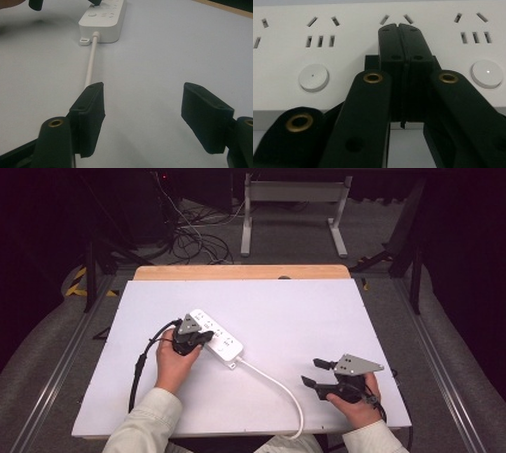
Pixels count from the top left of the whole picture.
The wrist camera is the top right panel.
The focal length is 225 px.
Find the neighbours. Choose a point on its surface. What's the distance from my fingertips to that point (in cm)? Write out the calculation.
Where the fingertips would meet: pixel (392, 45), depth ~ 10.8 cm
Neighbours: pixel (314, 77), depth ~ 11.0 cm
Ahead = object depth - fingertip depth = 11.0 - 10.8 = 0.2 cm
Right of the fingertips ~ -3.8 cm
Down from the fingertips ~ 1.6 cm
Straight-line distance = sqrt(ahead**2 + right**2 + down**2) = sqrt(0.2**2 + (-3.8)**2 + 1.6**2) = 4.1 cm
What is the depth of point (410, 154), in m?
0.119
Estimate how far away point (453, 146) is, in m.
0.063
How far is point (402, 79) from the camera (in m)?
0.084
